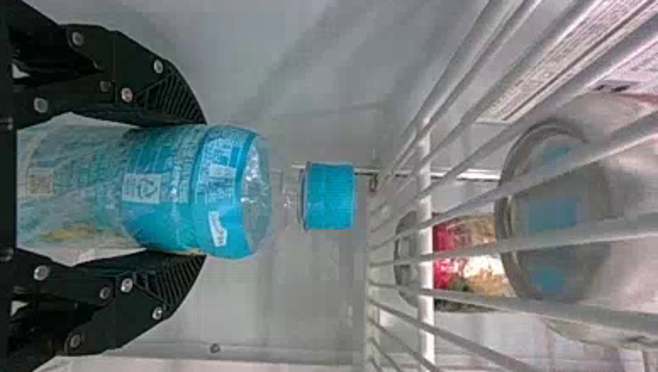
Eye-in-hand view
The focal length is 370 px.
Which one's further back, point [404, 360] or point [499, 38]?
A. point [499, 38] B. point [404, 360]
B
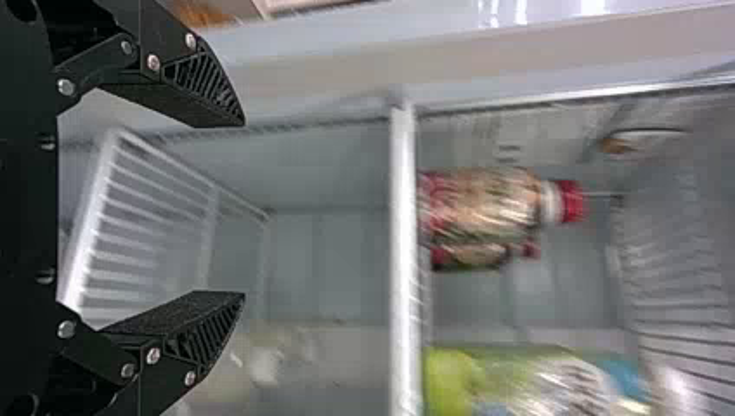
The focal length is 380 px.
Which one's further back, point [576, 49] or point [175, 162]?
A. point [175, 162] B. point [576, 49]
A
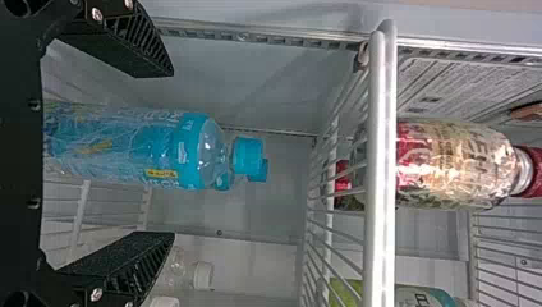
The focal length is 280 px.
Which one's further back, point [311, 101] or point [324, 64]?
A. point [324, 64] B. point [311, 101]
B
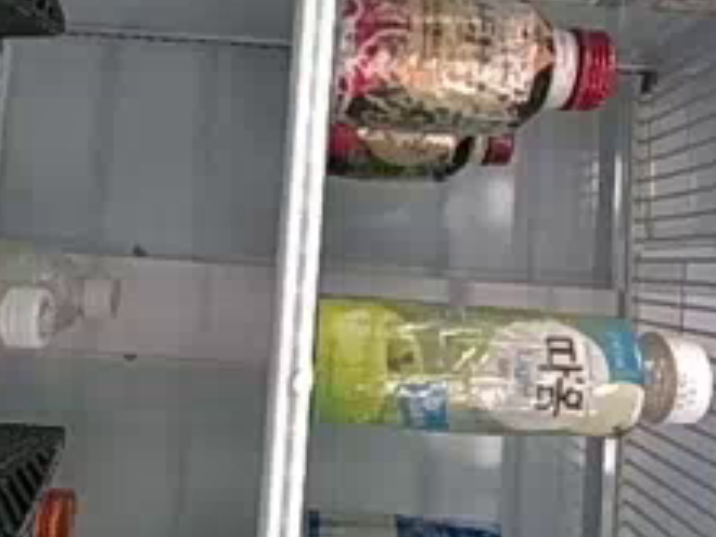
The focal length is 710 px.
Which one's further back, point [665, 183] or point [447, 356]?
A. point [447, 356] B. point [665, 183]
B
